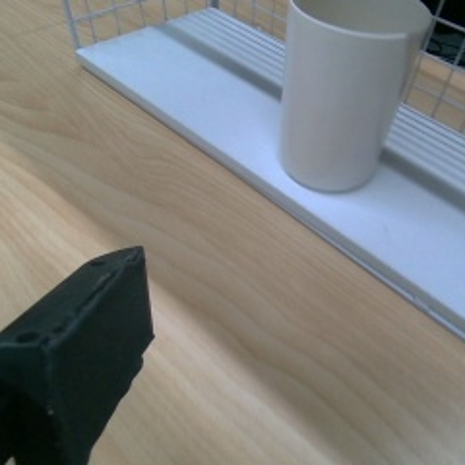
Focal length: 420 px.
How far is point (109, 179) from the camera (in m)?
0.276
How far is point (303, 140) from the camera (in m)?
0.244
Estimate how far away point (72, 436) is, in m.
0.061
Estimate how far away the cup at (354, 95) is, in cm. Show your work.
Physical size ~ 6.4 cm
Endpoints: (284, 90), (402, 99)
Apparent size = sqrt((402 - 284)**2 + (99 - 90)**2) = 118 px
Depth = focal length * physical size / apparent size = 420 * 6.4 / 118 = 22.8 cm
